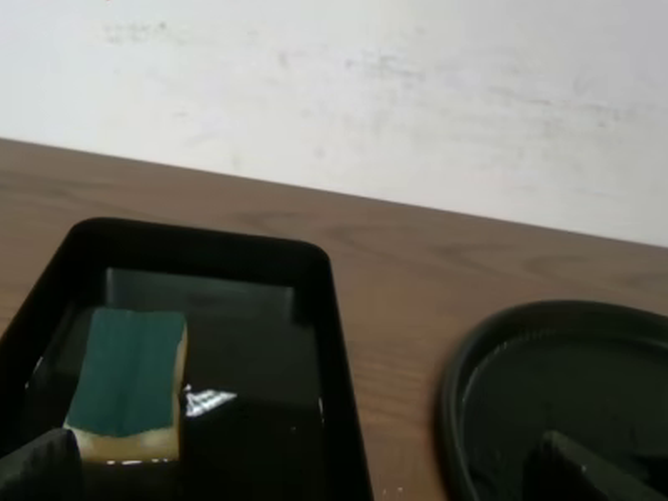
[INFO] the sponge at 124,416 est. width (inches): 2.1
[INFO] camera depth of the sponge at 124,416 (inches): 10.9
